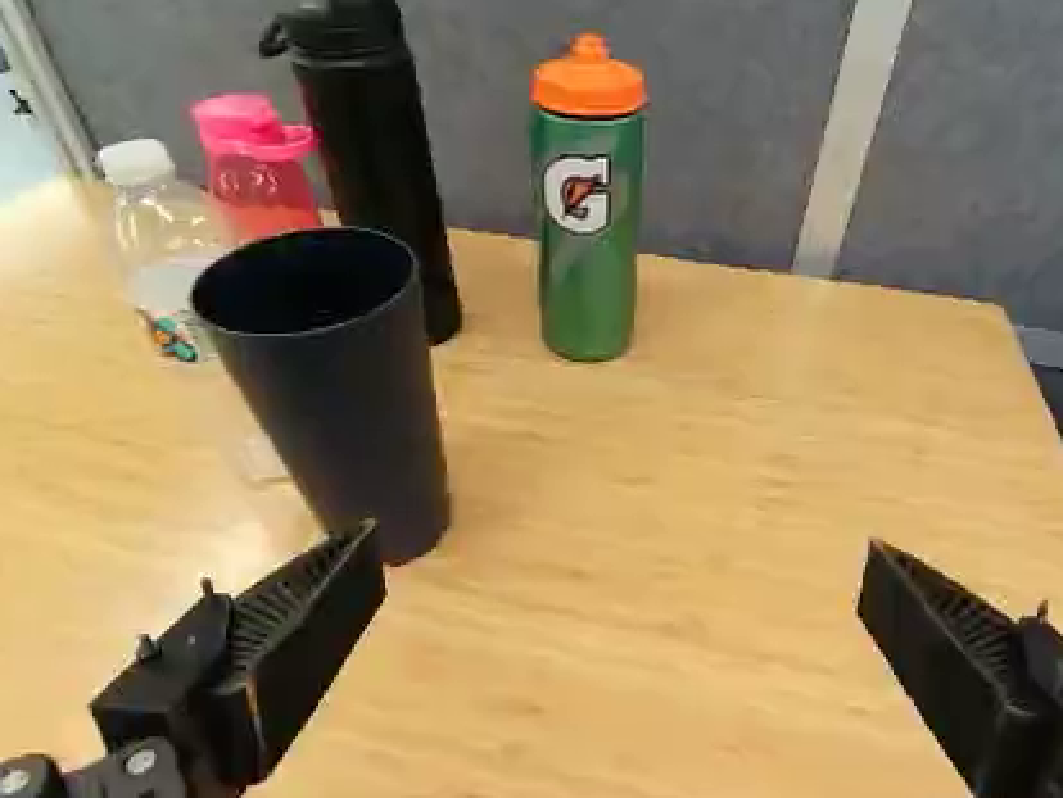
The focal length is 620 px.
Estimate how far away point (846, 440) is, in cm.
43.2
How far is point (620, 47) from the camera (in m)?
0.54
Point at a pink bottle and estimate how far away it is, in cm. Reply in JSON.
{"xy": [255, 150], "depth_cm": 40.3}
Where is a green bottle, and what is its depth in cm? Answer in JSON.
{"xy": [586, 93], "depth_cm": 36.1}
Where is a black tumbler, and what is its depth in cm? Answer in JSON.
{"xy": [335, 419], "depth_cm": 26.1}
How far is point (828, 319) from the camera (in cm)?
54.6
